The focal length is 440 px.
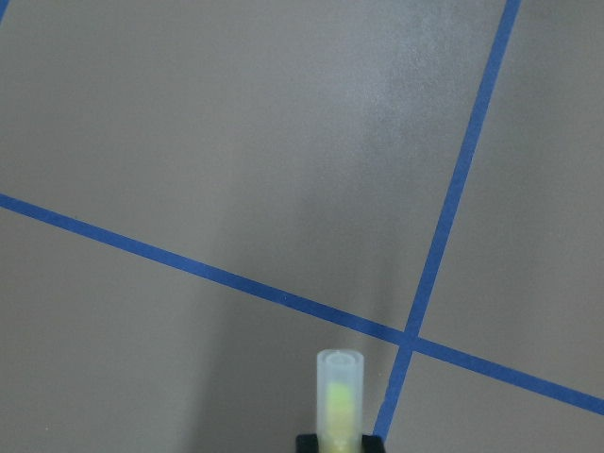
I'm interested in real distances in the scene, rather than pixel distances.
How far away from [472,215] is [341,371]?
0.199m

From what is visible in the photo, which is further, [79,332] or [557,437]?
[79,332]

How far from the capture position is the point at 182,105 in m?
0.342

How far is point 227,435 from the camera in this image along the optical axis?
0.312m

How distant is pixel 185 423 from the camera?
31.5 cm

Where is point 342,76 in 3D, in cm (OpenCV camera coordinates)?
(3.0, -11.3, 33.2)

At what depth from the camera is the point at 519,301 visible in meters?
0.304

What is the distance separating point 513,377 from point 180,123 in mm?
306

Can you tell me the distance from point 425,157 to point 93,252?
0.857 feet

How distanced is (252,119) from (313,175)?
0.213 ft

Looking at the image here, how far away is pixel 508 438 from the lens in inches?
11.63

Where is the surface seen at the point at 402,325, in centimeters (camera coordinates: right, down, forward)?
(7.1, 7.1, 30.9)

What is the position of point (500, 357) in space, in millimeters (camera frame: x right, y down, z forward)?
(137, 92, 301)

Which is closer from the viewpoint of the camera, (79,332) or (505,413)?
(505,413)

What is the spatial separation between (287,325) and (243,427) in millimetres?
79

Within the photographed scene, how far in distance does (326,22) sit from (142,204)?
201mm

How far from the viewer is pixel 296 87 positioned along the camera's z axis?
1.099ft

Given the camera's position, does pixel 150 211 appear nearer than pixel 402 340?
No

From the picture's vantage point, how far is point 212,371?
1.042 ft

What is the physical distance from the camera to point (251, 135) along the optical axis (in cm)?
33.4

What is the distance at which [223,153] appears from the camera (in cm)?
33.5
